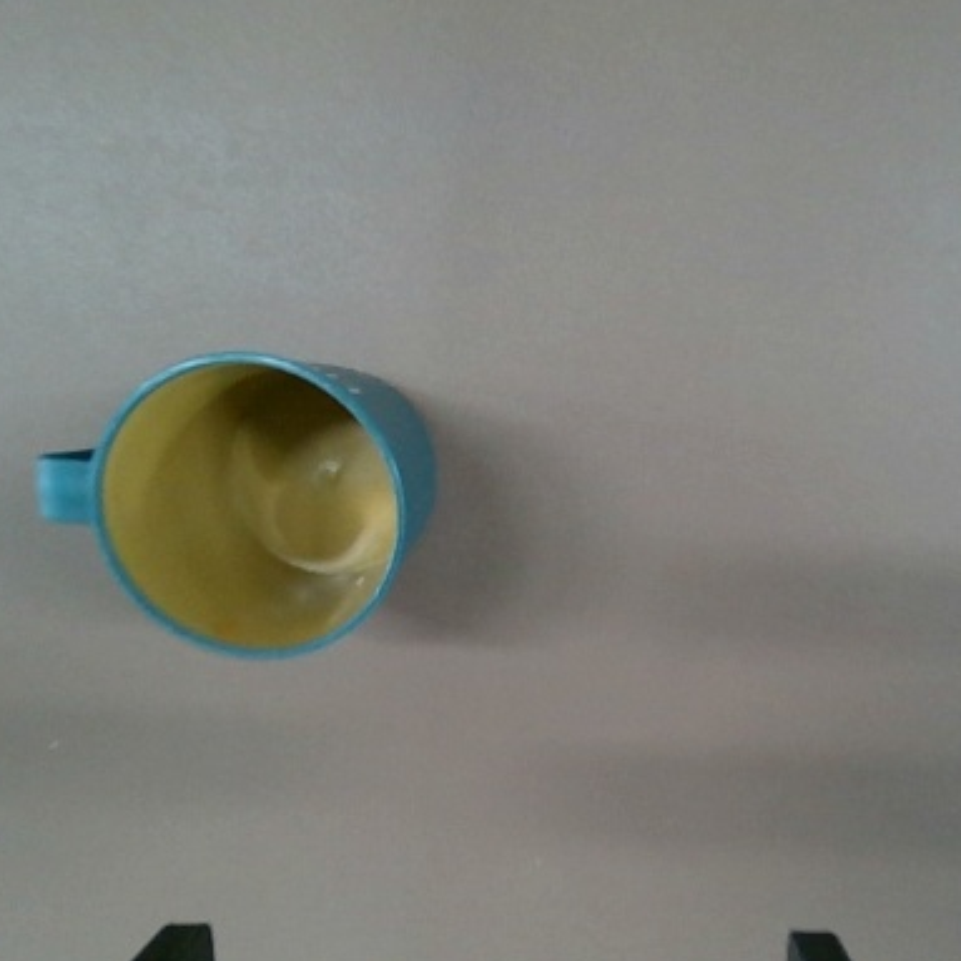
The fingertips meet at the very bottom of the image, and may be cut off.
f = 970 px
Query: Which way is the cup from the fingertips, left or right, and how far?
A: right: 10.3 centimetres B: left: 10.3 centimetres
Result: B
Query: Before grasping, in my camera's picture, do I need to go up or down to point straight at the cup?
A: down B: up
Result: B
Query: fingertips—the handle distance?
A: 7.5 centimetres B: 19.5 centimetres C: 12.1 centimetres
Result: B
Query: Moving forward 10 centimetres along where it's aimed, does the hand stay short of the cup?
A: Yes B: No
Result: A
